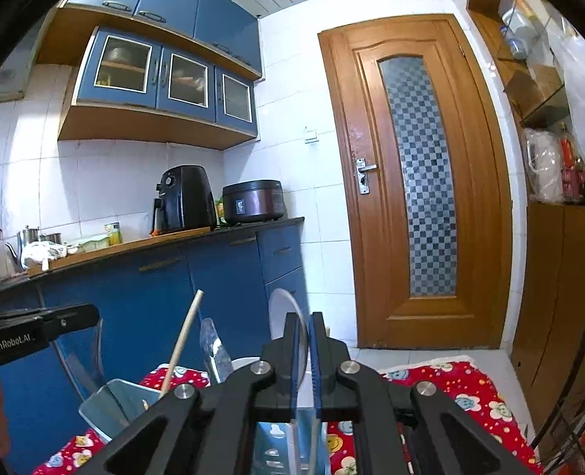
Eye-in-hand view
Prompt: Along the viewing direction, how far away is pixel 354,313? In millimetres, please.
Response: About 1327 mm

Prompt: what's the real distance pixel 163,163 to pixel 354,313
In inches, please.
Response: About 53.2 in

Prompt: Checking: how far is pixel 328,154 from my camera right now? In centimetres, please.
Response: About 126.9 cm

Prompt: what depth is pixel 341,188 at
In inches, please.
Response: About 49.8 in

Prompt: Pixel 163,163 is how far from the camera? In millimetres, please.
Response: About 1171 mm

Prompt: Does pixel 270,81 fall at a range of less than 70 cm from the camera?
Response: No

